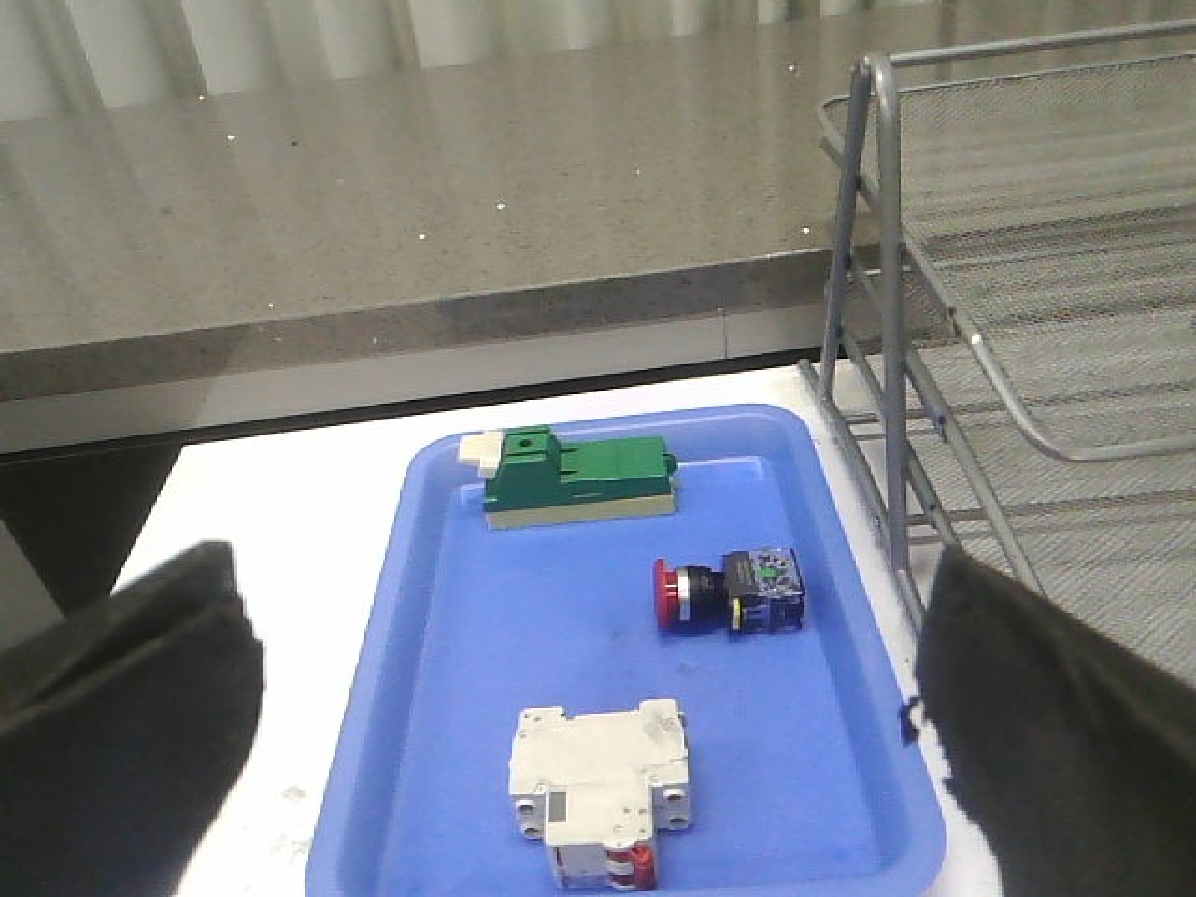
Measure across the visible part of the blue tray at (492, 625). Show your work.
True span: about 25.5 cm
Edges: (363, 651), (882, 651)
Span in pixels = 882 - 363 = 519 px
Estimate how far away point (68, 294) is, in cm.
70.9
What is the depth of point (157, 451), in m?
0.705
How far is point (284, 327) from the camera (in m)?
0.646
